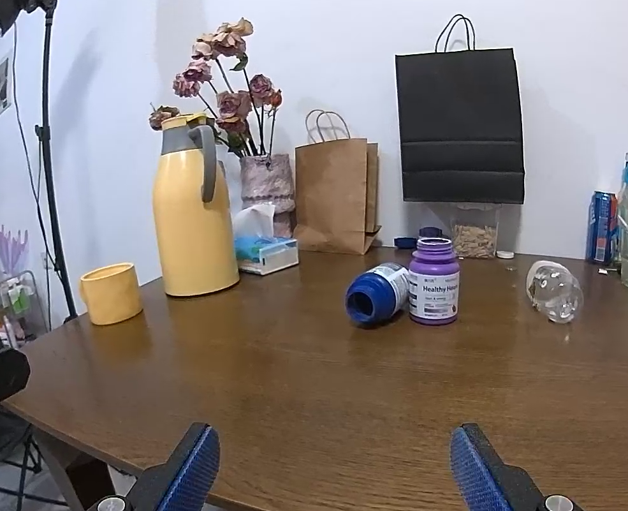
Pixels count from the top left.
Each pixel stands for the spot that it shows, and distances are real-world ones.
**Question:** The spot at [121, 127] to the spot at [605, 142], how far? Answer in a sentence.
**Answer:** Measured in 3D, the distance from the spot at [121, 127] to the spot at [605, 142] is 142.5 centimeters.

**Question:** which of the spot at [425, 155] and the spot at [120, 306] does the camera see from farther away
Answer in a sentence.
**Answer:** Between the spot at [425, 155] and the spot at [120, 306], the greater distance from the camera belongs to the spot at [425, 155].

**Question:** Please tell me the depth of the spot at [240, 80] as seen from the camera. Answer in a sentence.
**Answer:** The estimated depth of the spot at [240, 80] from the camera is 99.9 centimeters.

